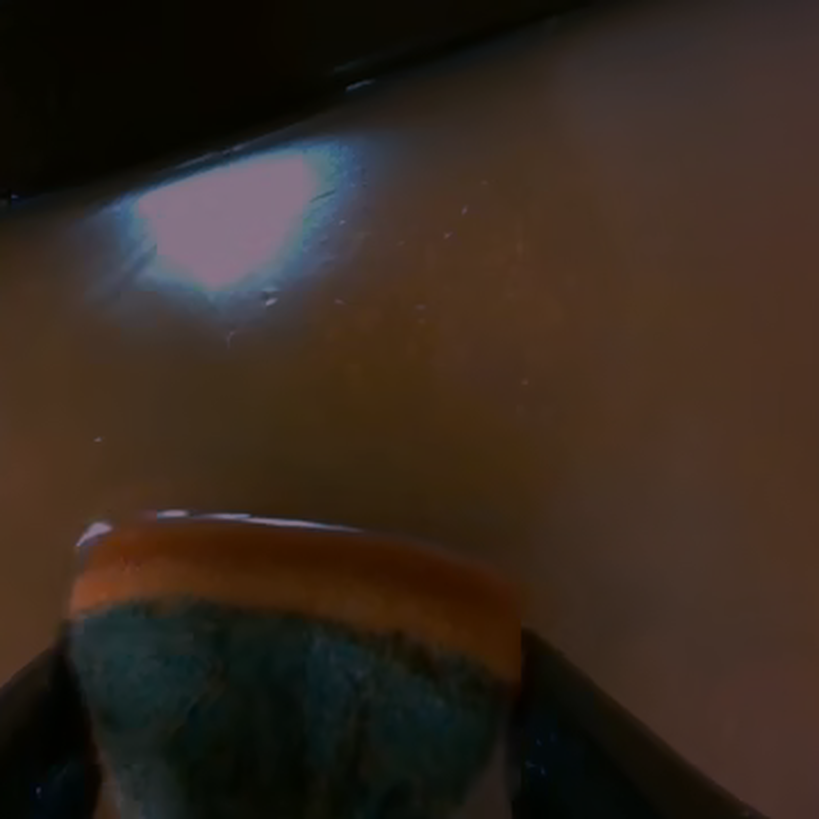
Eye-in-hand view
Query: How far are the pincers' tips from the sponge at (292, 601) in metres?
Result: 0.021 m.
